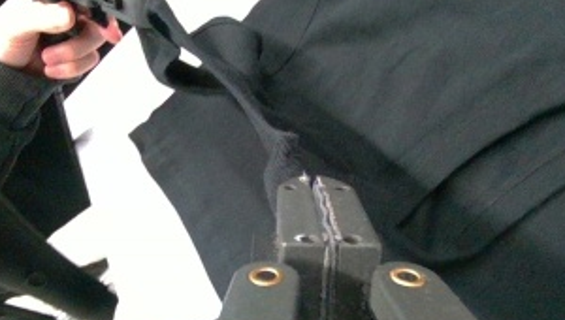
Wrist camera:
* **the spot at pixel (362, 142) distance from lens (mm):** 210
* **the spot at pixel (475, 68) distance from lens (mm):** 198
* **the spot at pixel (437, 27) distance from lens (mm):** 225
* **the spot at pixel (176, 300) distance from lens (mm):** 230
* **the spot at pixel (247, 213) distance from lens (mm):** 232
